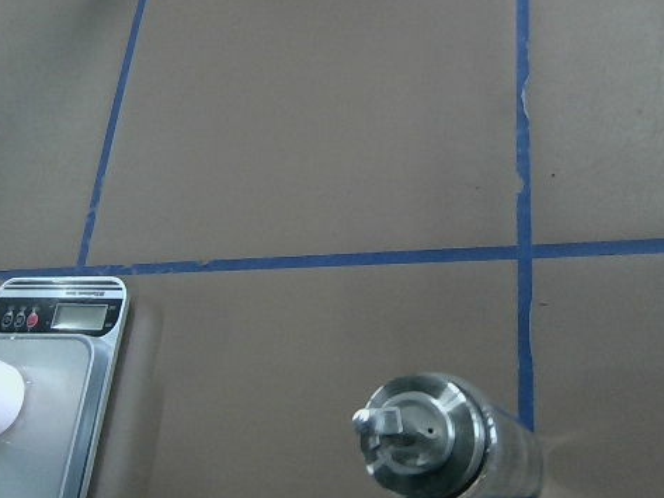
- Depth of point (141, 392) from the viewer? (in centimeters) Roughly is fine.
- It's about 53 centimeters away.
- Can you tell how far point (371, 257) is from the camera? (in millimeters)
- About 490 millimeters from the camera.
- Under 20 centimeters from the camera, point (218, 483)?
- no
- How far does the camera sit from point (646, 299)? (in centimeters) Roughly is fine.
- The camera is 40 centimeters from point (646, 299).
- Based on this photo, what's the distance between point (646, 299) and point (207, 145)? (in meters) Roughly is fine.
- Around 0.39 meters.
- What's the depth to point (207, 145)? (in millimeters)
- Roughly 592 millimeters.
